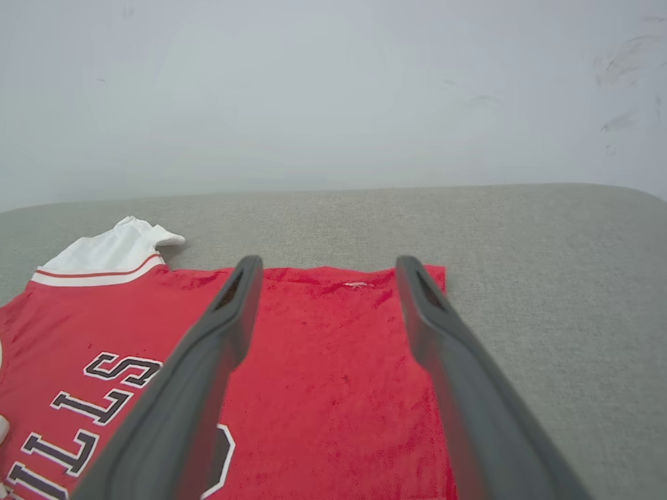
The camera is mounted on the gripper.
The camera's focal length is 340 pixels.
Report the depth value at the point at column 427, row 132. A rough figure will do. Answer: approx. 22 inches
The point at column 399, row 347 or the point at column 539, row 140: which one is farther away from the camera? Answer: the point at column 539, row 140
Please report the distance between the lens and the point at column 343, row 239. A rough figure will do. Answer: approx. 15 inches
